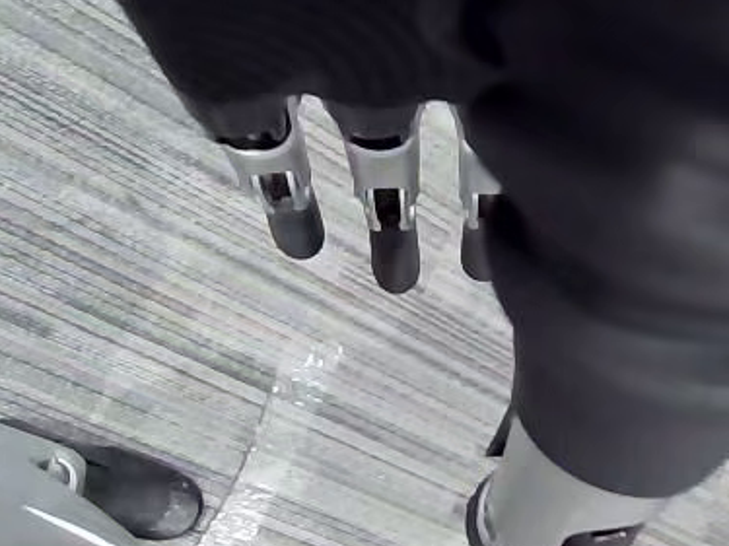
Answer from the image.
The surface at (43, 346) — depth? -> About 57.7 cm
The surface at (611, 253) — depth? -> About 6.0 cm
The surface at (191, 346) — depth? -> About 60.0 cm
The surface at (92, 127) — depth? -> About 62.2 cm
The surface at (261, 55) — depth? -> About 8.8 cm
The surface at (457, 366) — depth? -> About 65.1 cm
